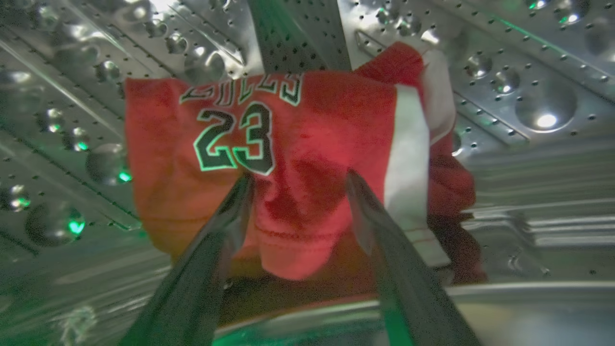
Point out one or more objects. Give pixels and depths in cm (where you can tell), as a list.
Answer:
- drum [528, 58]: 24.0 cm
- jersey [312, 143]

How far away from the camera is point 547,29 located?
227 mm

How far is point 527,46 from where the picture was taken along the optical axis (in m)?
0.237

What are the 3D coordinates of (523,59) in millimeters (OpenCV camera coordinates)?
(234, -115, 242)

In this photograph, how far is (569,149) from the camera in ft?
0.778

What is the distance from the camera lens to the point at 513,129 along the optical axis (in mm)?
257

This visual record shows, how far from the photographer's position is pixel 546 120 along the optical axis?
0.812 ft

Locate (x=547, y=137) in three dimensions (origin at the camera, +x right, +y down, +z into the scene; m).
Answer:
(0.267, -0.032, 0.249)

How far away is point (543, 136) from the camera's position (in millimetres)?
251

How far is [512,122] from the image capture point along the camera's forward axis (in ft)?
0.839

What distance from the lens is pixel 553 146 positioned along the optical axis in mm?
247
